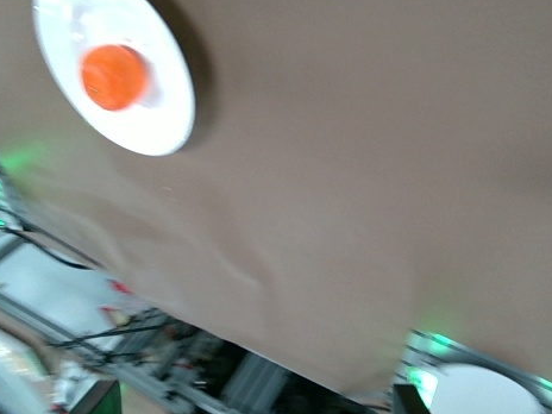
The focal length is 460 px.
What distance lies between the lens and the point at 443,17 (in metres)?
0.36

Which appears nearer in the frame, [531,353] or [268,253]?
[531,353]

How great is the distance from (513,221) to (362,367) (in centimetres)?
37.8

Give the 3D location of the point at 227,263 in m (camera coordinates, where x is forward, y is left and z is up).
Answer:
(0.731, 0.076, -0.090)

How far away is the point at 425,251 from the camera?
513 millimetres

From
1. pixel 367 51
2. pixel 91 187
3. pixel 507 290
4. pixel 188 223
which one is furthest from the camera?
pixel 91 187

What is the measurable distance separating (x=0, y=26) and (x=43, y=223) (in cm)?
45.8

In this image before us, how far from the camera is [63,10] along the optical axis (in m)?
0.54

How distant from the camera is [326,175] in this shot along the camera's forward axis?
1.715ft

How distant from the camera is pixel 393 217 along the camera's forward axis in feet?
1.67

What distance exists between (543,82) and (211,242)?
502 millimetres

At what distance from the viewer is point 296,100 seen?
48.3 cm

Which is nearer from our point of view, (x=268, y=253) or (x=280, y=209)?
(x=280, y=209)

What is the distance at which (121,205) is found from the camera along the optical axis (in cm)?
79.0

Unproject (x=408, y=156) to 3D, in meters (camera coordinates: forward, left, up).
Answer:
(0.454, -0.131, 0.050)

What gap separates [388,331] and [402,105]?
33.7 cm

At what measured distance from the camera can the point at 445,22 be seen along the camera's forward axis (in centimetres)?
36.6

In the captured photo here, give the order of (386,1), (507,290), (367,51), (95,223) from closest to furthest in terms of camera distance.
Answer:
(386,1) < (367,51) < (507,290) < (95,223)

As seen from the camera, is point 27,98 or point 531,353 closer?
point 531,353

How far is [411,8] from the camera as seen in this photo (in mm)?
374

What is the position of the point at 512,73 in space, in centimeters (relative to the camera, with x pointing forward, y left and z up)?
(36.2, -18.8, 10.6)

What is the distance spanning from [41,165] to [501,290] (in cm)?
78.3

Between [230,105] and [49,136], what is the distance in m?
0.40
